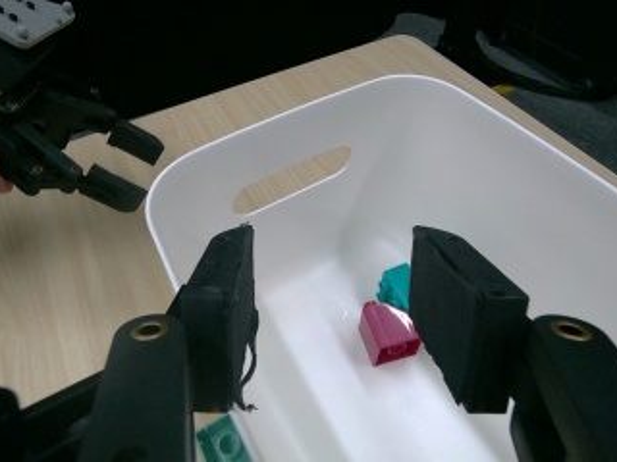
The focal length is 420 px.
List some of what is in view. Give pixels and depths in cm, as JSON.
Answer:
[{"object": "magenta brick", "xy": [388, 333], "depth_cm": 26.4}, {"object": "bin floor", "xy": [322, 289], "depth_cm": 31.9}]

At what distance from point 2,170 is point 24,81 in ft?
0.203

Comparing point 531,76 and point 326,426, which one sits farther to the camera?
point 531,76

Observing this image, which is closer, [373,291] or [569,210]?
[569,210]

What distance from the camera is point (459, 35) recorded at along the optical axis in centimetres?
141.3

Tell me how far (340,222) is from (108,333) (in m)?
0.189

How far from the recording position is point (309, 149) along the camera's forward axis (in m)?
0.244

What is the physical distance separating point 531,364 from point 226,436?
216mm

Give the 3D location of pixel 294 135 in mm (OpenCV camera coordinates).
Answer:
(-8, -53, 231)

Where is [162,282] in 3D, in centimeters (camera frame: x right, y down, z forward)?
(-11.5, 4.0, 32.8)

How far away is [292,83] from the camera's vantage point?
0.494 meters

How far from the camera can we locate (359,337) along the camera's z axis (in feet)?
0.970

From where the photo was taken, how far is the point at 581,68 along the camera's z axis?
4.646ft

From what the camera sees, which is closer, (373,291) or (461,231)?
(461,231)

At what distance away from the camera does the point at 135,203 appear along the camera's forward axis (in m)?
0.286

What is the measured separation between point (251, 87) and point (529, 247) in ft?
1.187

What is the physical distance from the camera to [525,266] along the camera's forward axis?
0.245m

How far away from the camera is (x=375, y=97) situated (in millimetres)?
242
